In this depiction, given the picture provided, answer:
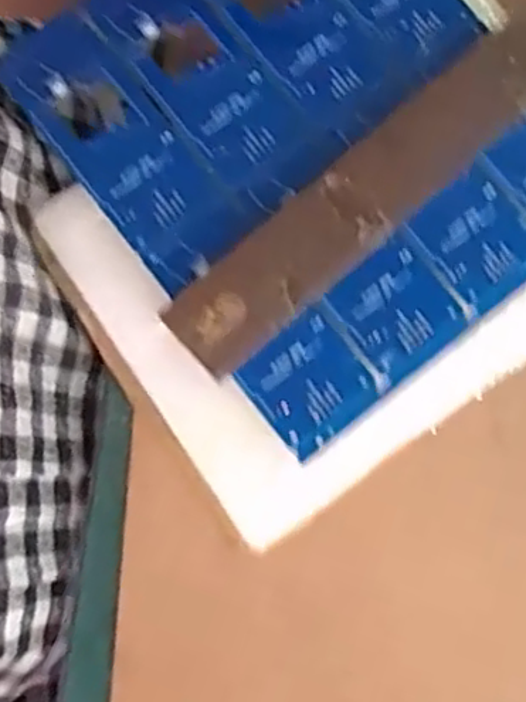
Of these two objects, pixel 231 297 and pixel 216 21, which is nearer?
pixel 231 297

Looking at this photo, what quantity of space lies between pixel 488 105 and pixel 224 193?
0.104 meters

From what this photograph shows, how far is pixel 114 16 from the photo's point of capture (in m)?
0.335

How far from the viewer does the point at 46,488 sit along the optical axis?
1.080 feet

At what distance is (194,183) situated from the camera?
32.0 cm

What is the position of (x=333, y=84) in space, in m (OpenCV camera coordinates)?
(0.028, -0.102, 0.323)

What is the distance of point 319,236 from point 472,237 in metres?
0.059

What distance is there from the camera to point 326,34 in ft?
1.085

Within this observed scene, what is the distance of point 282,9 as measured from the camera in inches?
13.15

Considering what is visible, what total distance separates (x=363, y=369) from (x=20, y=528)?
0.435 feet

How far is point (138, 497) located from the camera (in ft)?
1.057

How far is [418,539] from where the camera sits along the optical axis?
31.2 cm

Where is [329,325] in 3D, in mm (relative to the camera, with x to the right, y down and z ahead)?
(24, -9, 307)

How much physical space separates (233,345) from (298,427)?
0.037m

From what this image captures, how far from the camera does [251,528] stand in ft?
1.009

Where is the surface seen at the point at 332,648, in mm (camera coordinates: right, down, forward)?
(26, 106, 310)

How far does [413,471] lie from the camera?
1.017 ft

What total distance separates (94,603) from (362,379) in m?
0.126

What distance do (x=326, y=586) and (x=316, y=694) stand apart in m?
0.037

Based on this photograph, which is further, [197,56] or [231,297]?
[197,56]
